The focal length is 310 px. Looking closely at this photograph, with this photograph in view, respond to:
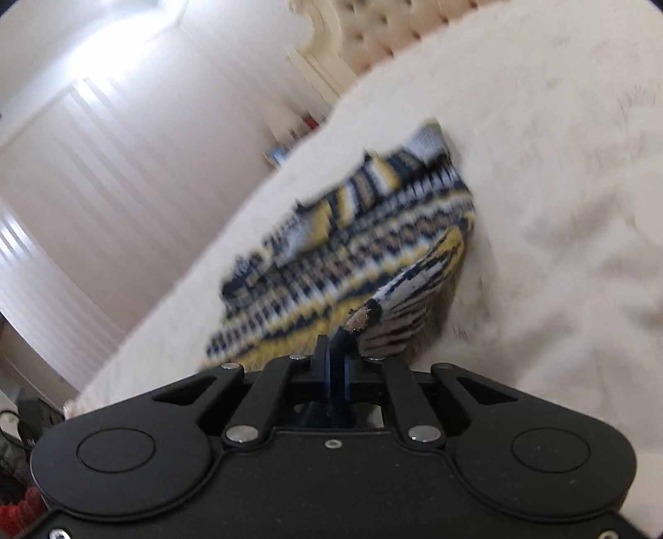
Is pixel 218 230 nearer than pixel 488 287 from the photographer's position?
No

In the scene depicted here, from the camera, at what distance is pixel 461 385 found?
7.5 centimetres

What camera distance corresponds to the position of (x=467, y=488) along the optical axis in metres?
0.040

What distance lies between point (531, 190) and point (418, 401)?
0.654ft

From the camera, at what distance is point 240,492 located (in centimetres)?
4.0

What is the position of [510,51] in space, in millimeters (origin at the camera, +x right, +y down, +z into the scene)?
(345, -450, 423)

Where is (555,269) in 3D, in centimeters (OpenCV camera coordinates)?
(12.5, -0.3, 14.5)

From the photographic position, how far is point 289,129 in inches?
67.26

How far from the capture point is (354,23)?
1026mm

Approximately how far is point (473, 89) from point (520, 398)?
522 mm

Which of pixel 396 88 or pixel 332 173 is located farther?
pixel 396 88

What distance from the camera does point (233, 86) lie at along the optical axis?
1643 mm

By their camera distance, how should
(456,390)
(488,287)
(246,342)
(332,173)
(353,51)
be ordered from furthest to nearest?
(353,51)
(332,173)
(246,342)
(488,287)
(456,390)

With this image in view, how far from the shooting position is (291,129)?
67.32 inches

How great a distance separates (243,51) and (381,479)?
6.909 ft

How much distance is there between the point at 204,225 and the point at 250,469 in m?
1.726

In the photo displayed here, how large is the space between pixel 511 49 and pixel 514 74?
0.591 ft

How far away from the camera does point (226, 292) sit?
482 mm

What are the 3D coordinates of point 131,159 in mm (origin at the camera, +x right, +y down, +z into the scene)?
(-1134, -632, 1322)

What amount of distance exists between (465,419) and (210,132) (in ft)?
6.353

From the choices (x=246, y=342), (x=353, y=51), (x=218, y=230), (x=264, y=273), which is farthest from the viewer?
(x=218, y=230)

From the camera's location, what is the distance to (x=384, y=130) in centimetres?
56.1

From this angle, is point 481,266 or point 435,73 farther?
point 435,73
